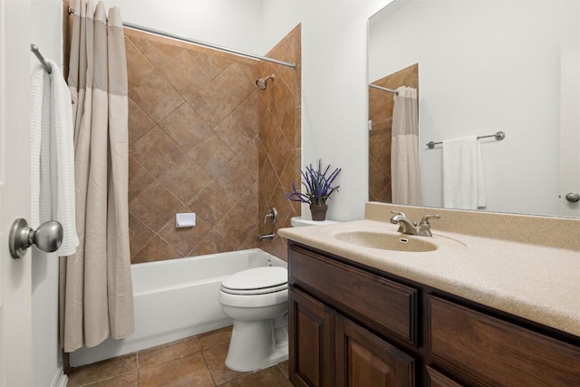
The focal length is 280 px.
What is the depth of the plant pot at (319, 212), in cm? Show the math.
Edge pixels: (309, 209), (327, 209)
Actual span ≈ 11.3 cm
Span in pixels = 327 − 309 = 18 px
Depth = focal length × actual span ÷ span in pixels = 280 × 11.3 ÷ 18 = 175.8 cm
